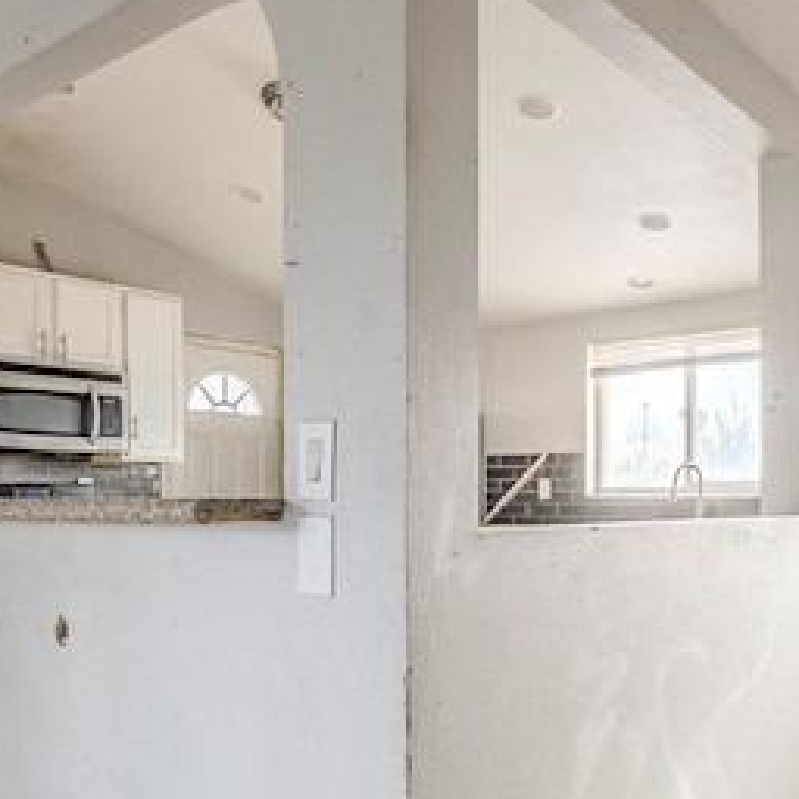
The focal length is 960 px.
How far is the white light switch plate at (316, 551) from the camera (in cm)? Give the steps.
Edge pixels: (313, 514), (315, 597)
Actual size ≈ 12.8 cm
Size in the image = sqrt((315 - 313)^2 + (597 - 514)^2) = 83 px
Depth = focal length * actual size / size in the image = 960 * 12.8 / 83 = 148.0 cm
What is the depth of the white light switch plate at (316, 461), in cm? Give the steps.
Edge pixels: (316, 420), (315, 502)
Actual size ≈ 12.7 cm
Size in the image = sqrt((316 - 315)^2 + (502 - 420)^2) = 82 px
Depth = focal length * actual size / size in the image = 960 * 12.7 / 82 = 148.7 cm
